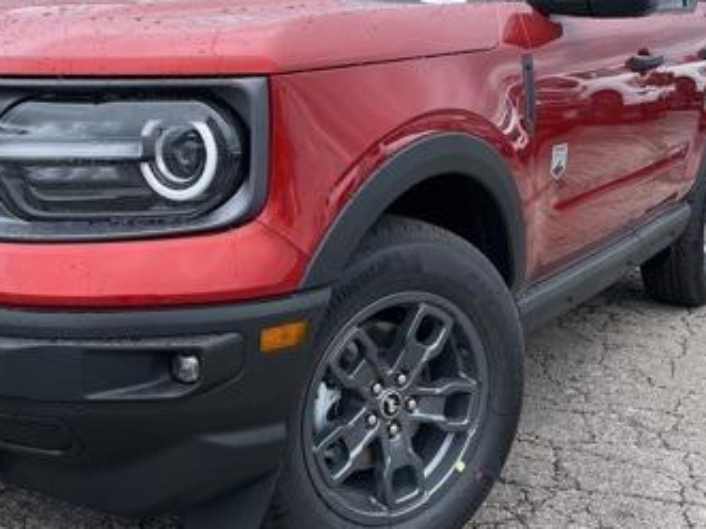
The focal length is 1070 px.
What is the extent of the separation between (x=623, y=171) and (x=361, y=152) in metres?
1.67

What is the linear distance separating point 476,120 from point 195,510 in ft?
3.63

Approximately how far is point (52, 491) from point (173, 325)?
496 mm

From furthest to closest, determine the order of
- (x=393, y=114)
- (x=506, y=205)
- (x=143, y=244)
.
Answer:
(x=506, y=205)
(x=393, y=114)
(x=143, y=244)

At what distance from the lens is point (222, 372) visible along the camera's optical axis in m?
1.88

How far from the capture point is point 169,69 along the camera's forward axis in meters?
1.85

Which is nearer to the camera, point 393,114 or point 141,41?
point 141,41

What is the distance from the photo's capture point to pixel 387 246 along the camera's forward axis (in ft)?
7.46

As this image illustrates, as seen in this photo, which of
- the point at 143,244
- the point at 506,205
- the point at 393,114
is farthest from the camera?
the point at 506,205

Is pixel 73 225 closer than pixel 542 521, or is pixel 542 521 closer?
pixel 73 225

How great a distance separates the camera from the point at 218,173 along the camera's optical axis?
1875 mm

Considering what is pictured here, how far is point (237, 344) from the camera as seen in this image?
1876mm

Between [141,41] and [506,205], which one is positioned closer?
[141,41]

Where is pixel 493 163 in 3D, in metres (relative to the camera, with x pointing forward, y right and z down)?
(2.60, 0.33, -0.24)

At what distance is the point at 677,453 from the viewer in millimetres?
3307

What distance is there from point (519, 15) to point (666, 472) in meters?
1.35

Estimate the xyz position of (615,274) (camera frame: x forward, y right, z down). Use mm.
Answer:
(3680, 860, 29)

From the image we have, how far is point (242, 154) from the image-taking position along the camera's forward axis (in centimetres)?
190

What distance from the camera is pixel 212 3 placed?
2.39 meters

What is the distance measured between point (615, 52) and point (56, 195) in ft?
6.82

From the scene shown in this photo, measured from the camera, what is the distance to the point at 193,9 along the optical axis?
7.31 ft

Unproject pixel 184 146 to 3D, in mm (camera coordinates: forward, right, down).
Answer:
(1869, -298, -209)

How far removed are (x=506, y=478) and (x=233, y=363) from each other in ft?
4.57
